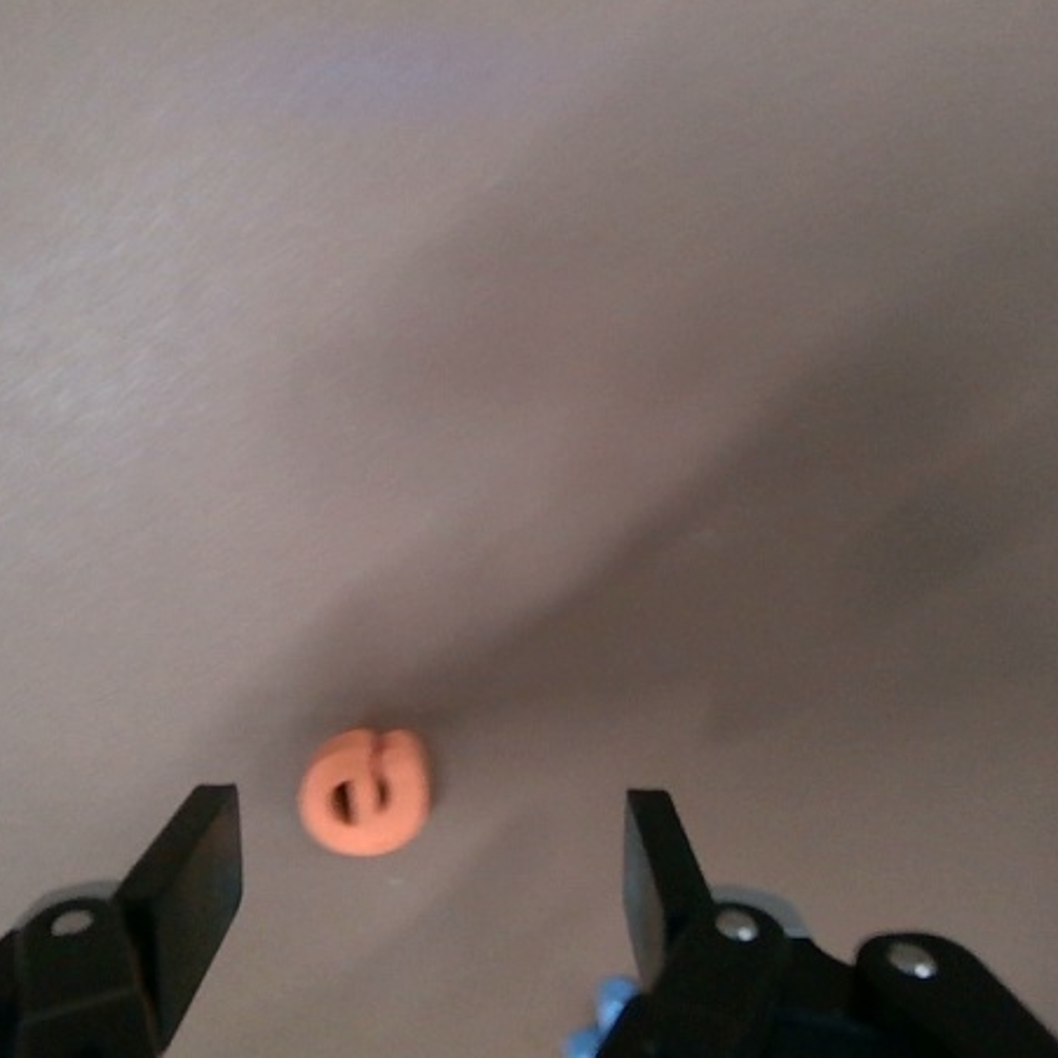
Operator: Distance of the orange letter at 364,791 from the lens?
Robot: 7.2 in
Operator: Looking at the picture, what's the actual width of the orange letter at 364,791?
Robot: 1.0 in
